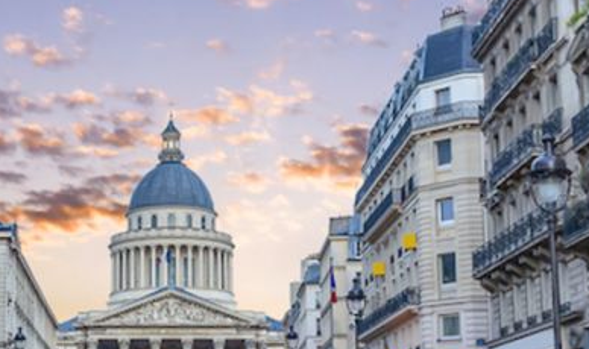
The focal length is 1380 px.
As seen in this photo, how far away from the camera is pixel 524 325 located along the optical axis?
146 ft

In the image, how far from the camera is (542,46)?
137ft

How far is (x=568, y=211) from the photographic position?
3942 centimetres

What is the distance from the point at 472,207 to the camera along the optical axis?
61.4m

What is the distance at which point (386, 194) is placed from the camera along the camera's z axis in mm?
72614

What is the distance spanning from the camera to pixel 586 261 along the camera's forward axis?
3920cm

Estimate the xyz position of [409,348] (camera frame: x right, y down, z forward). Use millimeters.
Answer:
(5426, 8296, 66572)

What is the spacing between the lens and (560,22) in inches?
1588

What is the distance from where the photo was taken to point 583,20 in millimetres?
37599

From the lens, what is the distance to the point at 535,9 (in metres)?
43.5

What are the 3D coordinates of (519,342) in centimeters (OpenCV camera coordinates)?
(720, 539, 4518)
